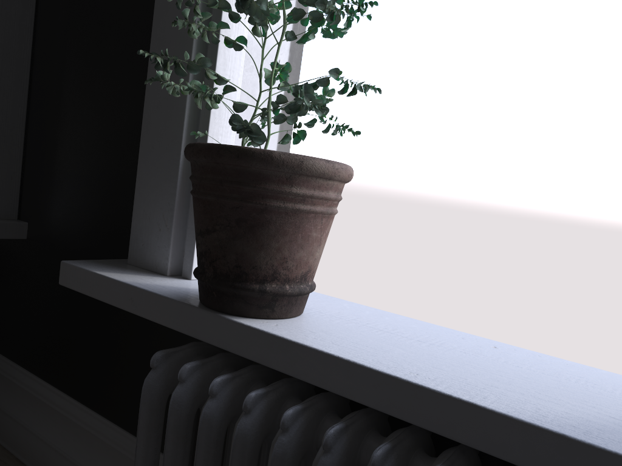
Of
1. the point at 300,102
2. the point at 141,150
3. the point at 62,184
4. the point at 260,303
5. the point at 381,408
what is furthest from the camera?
the point at 62,184

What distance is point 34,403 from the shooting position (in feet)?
6.81

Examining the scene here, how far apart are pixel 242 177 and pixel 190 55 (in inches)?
20.9

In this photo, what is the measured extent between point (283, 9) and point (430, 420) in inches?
35.4

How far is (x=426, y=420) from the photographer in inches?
33.0

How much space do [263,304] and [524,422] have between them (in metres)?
0.55

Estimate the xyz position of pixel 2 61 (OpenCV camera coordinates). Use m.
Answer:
(-1.17, -0.69, 2.05)

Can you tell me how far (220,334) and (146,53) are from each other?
57 cm

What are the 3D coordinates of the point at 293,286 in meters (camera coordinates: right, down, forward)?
(-0.04, 0.09, 1.13)

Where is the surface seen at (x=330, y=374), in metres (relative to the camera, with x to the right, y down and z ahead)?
(0.03, 0.23, 0.94)

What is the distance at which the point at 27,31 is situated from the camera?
210 cm

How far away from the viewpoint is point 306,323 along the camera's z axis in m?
1.13

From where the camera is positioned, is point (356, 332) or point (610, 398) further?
point (356, 332)

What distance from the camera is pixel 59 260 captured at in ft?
6.61

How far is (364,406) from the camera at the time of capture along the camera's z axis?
4.08 feet

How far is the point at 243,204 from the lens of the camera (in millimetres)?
1050

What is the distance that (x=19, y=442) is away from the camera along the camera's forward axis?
6.90 feet

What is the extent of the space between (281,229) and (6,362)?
5.76 feet

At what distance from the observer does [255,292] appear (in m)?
1.09

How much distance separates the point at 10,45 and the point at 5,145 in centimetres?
38

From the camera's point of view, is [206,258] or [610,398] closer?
[610,398]

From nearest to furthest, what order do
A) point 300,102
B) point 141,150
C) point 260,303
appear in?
point 300,102
point 260,303
point 141,150

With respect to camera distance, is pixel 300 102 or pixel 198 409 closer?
pixel 300 102
